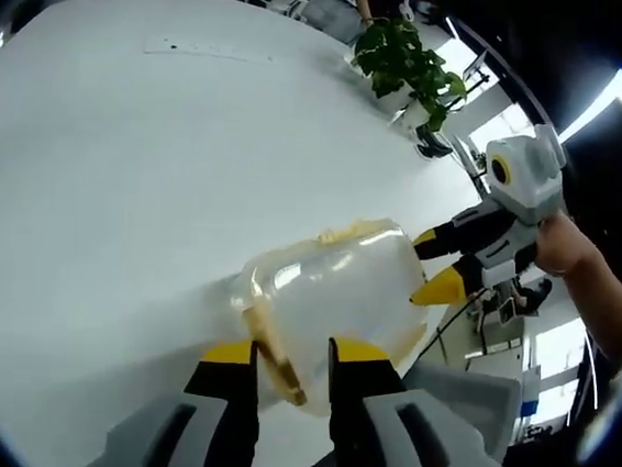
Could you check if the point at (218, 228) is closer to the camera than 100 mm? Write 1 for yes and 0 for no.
0
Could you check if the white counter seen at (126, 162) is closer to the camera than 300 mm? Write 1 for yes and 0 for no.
1
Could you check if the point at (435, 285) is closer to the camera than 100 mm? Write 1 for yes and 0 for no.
0
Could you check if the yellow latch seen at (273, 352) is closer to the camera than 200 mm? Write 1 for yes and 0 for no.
1
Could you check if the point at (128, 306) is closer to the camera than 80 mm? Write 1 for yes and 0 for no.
0
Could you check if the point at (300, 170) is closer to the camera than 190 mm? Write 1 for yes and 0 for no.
0
